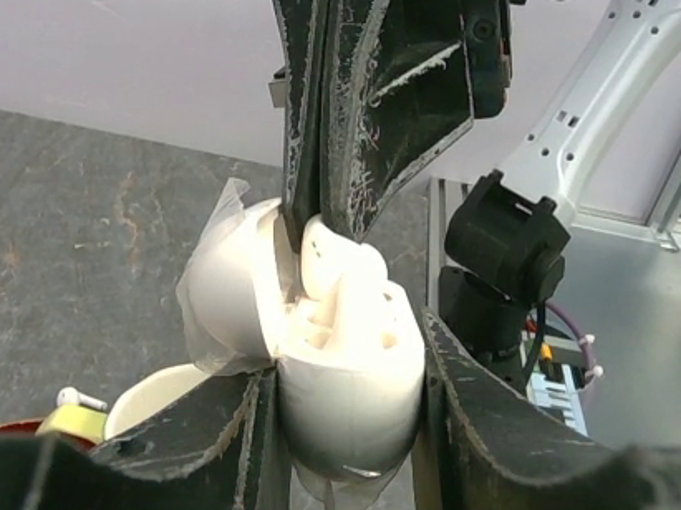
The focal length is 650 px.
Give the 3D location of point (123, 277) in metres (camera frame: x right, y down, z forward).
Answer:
(-0.189, 0.019, 0.573)

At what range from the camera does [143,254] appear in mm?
603

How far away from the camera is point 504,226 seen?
474mm

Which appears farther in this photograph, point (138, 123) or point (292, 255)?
point (138, 123)

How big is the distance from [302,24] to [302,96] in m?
0.02

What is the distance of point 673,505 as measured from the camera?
3.2cm

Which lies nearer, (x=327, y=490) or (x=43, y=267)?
(x=327, y=490)

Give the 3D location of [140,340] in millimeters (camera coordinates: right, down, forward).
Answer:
(-156, 66, 512)

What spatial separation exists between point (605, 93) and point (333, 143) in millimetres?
385

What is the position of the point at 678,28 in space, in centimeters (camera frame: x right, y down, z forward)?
(24.1, -16.1, 44.8)

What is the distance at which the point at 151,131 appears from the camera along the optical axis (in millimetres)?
826

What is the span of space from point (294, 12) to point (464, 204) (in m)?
0.36

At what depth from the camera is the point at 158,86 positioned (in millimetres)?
795

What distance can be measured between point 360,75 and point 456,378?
7.3 cm

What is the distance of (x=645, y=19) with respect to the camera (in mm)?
452

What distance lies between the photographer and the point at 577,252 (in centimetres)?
72.9

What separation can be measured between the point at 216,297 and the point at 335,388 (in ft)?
0.08

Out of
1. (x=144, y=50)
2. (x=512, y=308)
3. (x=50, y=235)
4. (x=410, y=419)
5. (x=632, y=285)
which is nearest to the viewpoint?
(x=410, y=419)

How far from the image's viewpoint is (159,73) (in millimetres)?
786

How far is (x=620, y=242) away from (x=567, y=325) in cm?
22.1

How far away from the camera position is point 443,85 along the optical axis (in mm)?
186

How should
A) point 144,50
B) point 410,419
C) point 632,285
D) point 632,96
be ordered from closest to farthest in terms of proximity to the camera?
point 410,419, point 632,96, point 632,285, point 144,50
